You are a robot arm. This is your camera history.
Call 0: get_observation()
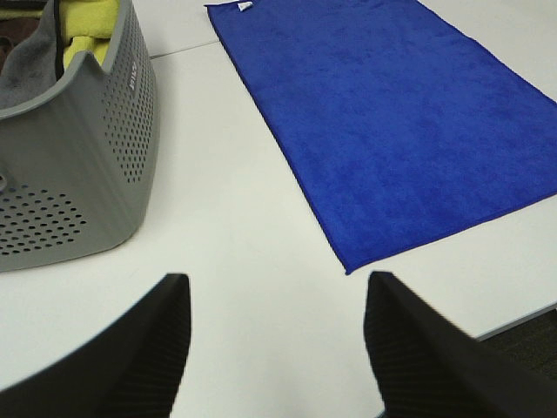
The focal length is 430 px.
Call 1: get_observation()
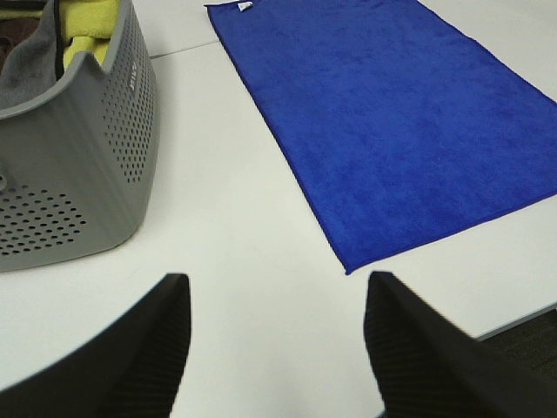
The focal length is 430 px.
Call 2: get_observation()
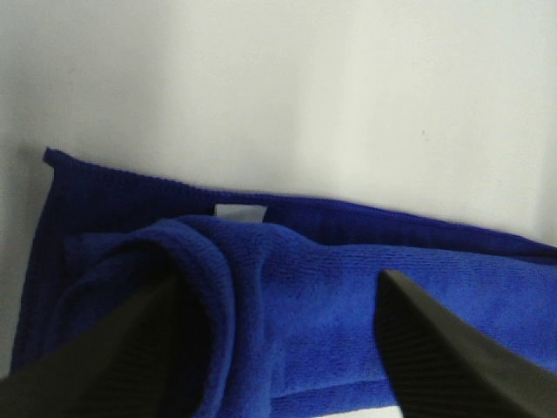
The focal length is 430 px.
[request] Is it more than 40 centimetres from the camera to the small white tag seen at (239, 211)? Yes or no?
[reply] No
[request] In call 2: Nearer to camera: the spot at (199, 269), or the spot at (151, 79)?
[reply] The spot at (199, 269) is in front.
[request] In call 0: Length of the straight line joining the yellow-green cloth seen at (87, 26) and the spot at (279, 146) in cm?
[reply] I'd say 25.5 centimetres.
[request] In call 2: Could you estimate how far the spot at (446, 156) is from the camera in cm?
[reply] Looks like 24.9 centimetres.
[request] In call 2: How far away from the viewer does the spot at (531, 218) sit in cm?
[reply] Maybe 30.1 centimetres.
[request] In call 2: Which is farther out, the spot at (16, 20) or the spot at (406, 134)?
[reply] I'd go with the spot at (406, 134).
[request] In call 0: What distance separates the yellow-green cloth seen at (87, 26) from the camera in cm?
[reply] The yellow-green cloth seen at (87, 26) sits about 48.4 centimetres away.
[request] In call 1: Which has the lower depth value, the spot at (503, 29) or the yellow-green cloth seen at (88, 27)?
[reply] The yellow-green cloth seen at (88, 27) is the nearer one.
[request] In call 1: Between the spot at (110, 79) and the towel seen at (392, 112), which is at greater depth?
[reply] the towel seen at (392, 112)
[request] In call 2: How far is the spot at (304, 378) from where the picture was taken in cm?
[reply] 16.9 centimetres, roughly.
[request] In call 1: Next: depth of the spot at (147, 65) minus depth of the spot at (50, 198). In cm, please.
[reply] Just about 19.2 centimetres.
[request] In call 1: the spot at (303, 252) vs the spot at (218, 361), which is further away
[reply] The spot at (303, 252) is further away.
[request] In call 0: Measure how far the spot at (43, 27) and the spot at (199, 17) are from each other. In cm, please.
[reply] About 32.9 centimetres.
